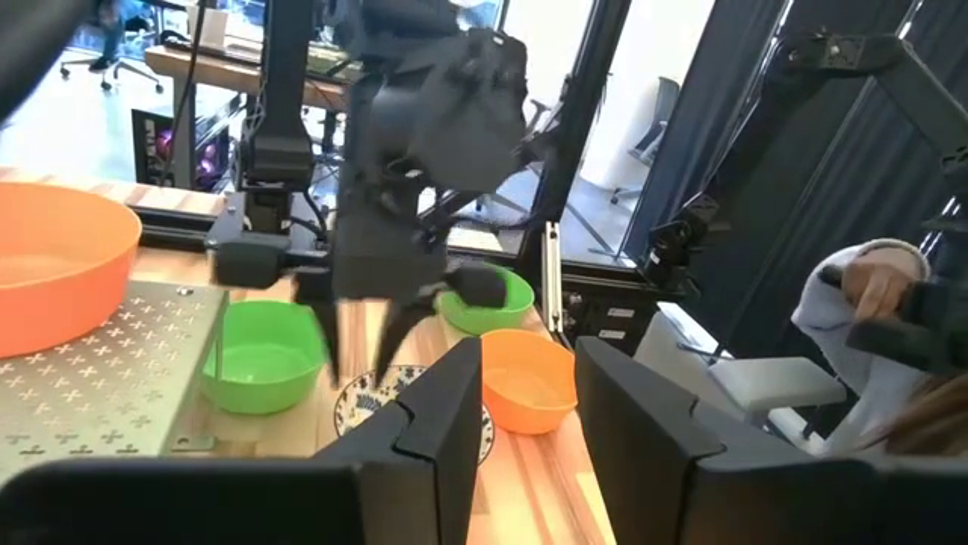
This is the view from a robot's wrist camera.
Q: How much farther forward along the gripper's axis is the orange bowl at pixel [71, 232] than the fingertips?
1. 8 centimeters
2. 13 centimeters
3. 19 centimeters
A: 3
Q: Tell me how far the end effector's fingertips are from the green bowl at pixel [274, 345].
1. 43 centimeters
2. 84 centimeters
A: 1
Q: Which way should I jog the tool to line it up with the orange bowl at pixel [71, 232], left or right?
1. right
2. left
A: 2
